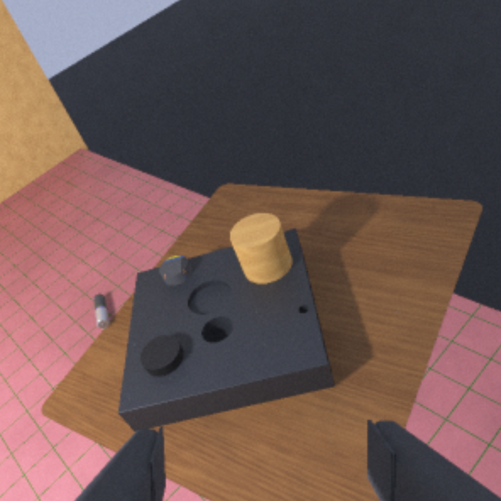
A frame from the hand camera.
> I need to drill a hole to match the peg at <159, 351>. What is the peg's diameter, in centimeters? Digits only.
4.0
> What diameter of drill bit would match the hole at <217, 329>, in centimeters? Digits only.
3.2
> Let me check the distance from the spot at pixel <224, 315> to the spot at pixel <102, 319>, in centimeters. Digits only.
16.9
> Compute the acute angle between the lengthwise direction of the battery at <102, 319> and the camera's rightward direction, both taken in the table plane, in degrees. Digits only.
70
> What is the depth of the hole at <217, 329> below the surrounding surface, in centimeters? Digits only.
2.0
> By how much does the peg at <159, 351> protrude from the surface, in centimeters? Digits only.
1.2
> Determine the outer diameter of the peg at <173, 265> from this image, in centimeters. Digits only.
3.4
